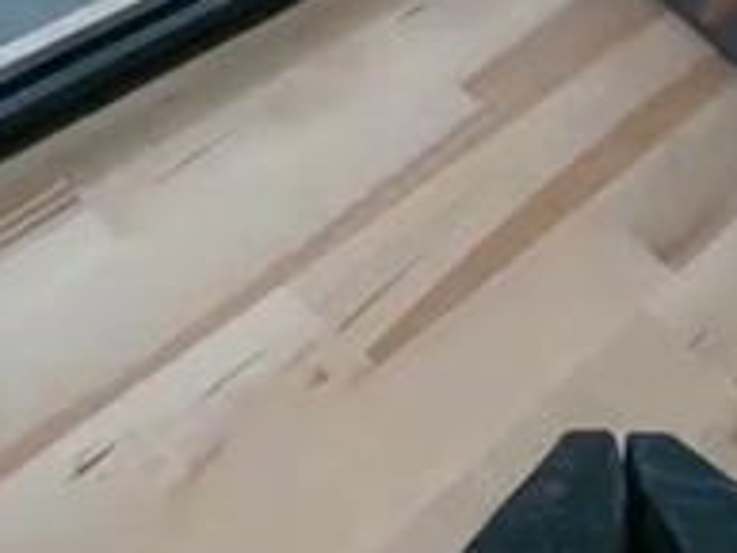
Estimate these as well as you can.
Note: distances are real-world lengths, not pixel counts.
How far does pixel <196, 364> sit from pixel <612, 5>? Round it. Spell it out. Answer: Twenty-five centimetres
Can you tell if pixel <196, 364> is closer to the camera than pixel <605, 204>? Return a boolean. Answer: True
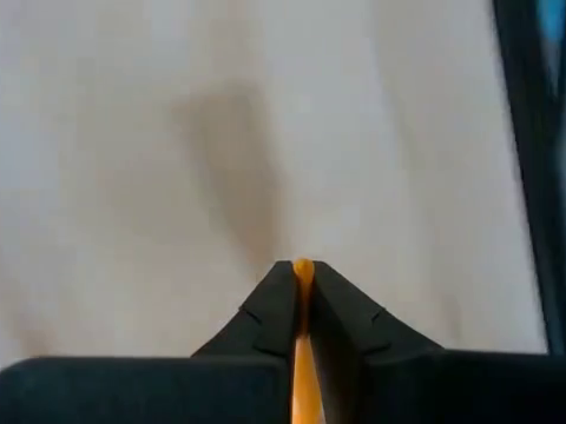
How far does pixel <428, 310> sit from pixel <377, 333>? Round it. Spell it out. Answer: Thirteen centimetres
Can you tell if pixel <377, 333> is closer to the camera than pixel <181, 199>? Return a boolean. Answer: True
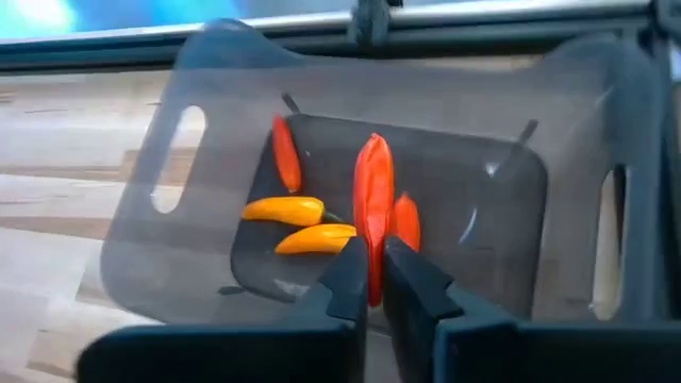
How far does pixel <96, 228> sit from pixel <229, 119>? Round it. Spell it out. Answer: Thirteen centimetres
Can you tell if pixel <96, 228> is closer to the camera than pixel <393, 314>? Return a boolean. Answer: False
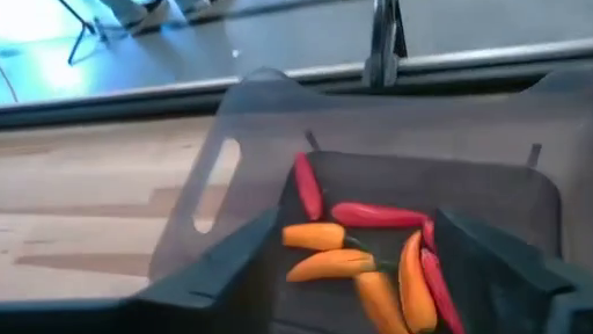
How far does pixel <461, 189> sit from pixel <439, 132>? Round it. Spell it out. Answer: Four centimetres
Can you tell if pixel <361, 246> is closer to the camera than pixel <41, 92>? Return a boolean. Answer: True
